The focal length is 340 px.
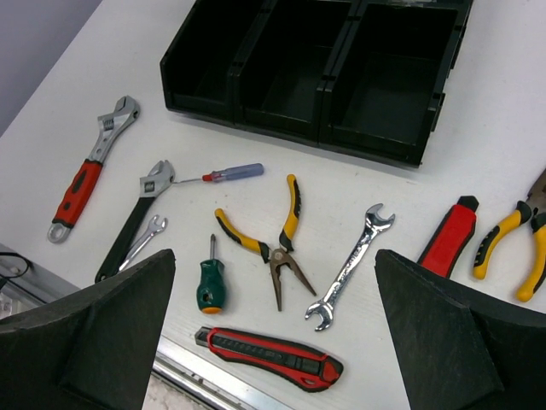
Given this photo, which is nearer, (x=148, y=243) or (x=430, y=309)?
(x=430, y=309)

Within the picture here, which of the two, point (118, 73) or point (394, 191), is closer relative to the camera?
point (394, 191)

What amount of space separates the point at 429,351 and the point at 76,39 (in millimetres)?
819

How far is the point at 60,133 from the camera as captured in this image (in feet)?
1.867

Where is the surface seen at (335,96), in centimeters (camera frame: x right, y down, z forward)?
(6.7, -12.6, 38.2)

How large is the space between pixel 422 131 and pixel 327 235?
15.1cm

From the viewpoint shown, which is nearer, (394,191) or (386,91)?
(394,191)

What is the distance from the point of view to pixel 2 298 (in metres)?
0.452

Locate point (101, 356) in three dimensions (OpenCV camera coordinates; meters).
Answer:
(-0.047, 0.040, 0.088)

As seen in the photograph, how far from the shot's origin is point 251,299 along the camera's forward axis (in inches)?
15.04

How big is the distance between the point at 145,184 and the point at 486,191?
0.429 meters

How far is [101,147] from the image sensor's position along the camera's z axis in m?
0.519

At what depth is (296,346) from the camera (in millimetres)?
338

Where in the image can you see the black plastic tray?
(290, 120)

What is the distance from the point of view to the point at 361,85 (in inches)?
17.73

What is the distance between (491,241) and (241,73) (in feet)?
1.100

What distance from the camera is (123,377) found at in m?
0.101

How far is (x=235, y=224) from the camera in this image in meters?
0.424
